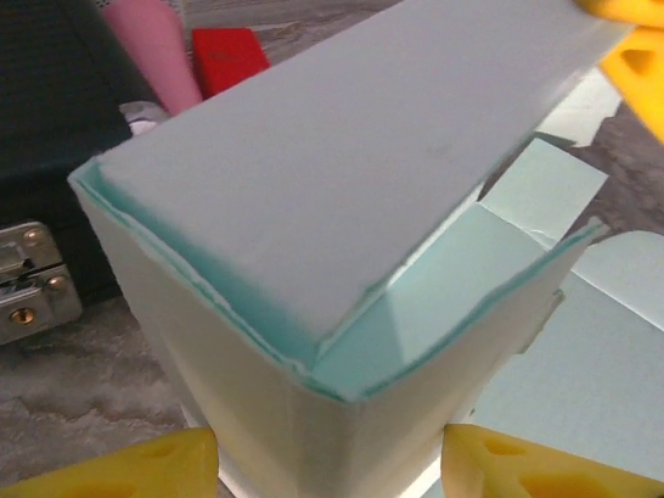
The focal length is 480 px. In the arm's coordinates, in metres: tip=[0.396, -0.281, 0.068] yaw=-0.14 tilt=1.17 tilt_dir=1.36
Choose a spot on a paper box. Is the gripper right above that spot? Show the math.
Paper box: pixel (328, 189)
Going straight down, the gripper lands at: (327, 453)
Gap right in the image ≈ -0.009 m
Gap up in the image ≈ 0.011 m
Image right, in the arm's axes = (cos(yaw), sin(yaw)) = (cos(-0.14), sin(-0.14)) = (0.990, -0.140)
Image up, in the arm's axes = (-sin(yaw), cos(yaw)) = (0.140, 0.990)
Move = gap right × image right + gap up × image up = -0.009 × (0.990, -0.140) + 0.011 × (0.140, 0.990) = (-0.007, 0.012) m
Goal = tip + move = (0.396, -0.281) + (-0.007, 0.012) = (0.389, -0.269) m
Length of the move = √((-0.007)² + 0.012²) = 0.014 m
Lined up (within 0.02 m)? 0.014 < 0.02, so yes
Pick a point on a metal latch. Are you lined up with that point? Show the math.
Metal latch: pixel (5, 291)
Going straight down, the gripper lands at: (327, 453)
Gap right in the image ≈ -0.079 m
Gap up in the image ≈ 0.039 m
Image right, in the arm's axes = (cos(yaw), sin(yaw)) = (cos(-0.14), sin(-0.14)) = (0.990, -0.140)
Image up, in the arm's axes = (-sin(yaw), cos(yaw)) = (0.140, 0.990)
Move = gap right × image right + gap up × image up = -0.079 × (0.990, -0.140) + 0.039 × (0.140, 0.990) = (-0.073, 0.050) m
Goal = tip + move = (0.396, -0.281) + (-0.073, 0.050) = (0.323, -0.231) m
Length of the move = √((-0.073)² + 0.050²) = 0.088 m
Lined up (within 0.02 m)? 0.088 ≥ 0.02, so no
